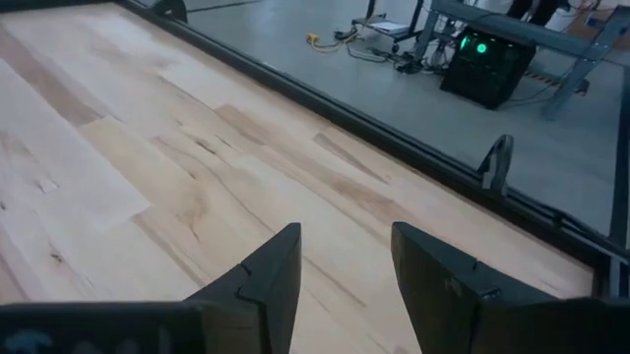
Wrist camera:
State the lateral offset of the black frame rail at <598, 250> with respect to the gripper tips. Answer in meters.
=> 0.243 m right
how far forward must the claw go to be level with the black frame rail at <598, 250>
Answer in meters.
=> 0.148 m
